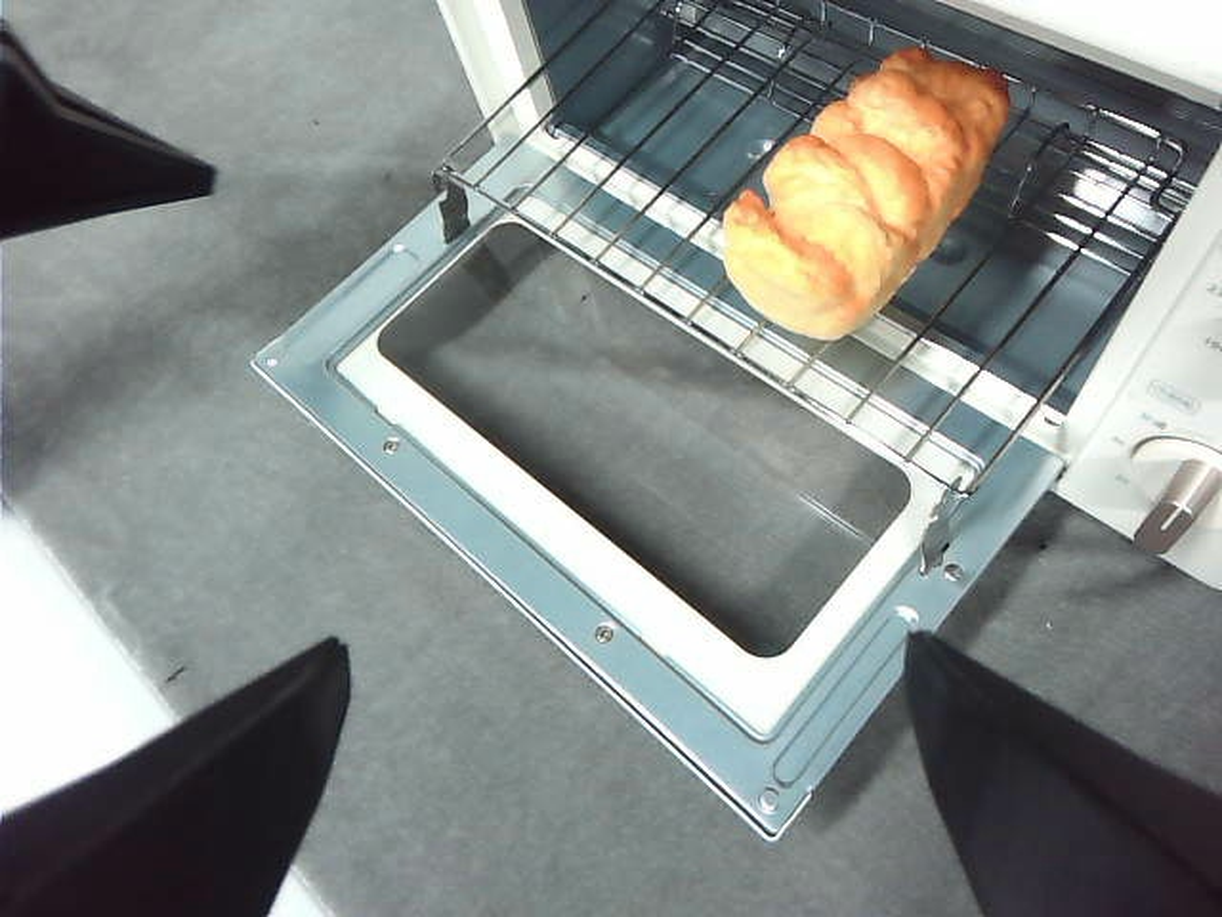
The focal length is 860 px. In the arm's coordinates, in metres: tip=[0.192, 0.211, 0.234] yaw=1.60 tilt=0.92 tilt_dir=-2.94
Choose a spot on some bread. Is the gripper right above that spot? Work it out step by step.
Bread: at (860, 182)
Where the gripper would land: (754, 846)
Error right in the image ≈ 0.054 m
Error up in the image ≈ 0.166 m
Image right, in the arm's axes = (cos(yaw), sin(yaw)) = (cos(1.60), sin(1.60)) = (-0.029, 1.000)
Image up, in the arm's axes = (-sin(yaw), cos(yaw)) = (-1.000, -0.029)
Move = error right · image right + error up · image up = 0.054 · (-0.029, 1.000) + 0.166 · (-1.000, -0.029) = (-0.168, 0.049) m
Target = tip + move = (0.192, 0.211) + (-0.168, 0.049) = (0.024, 0.260) m
Distance to move = √((-0.168)² + 0.049²) = 0.175 m
Lined up (within 0.02 m)? 0.175 ≥ 0.02, so no
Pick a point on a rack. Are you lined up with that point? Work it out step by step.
Rack: at (722, 130)
Where the gripper would land: (754, 846)
Error right in the image ≈ 0.009 m (measured in the arm's xy plane; from this camera angle, the point appears left of the landing spot)
Error up in the image ≈ 0.324 m
Image right, in the arm's axes = (cos(yaw), sin(yaw)) = (cos(1.60), sin(1.60)) = (-0.029, 1.000)
Image up, in the arm's axes = (-sin(yaw), cos(yaw)) = (-1.000, -0.029)
Move = error right · image right + error up · image up = 0.009 · (-0.029, 1.000) + 0.324 · (-1.000, -0.029) = (-0.324, 0.000) m
Target = tip + move = (0.192, 0.211) + (-0.324, 0.000) = (-0.132, 0.211) m
Distance to move = √((-0.324)² + 0.000²) = 0.324 m
Lined up (within 0.02 m)? 0.324 ≥ 0.02, so no
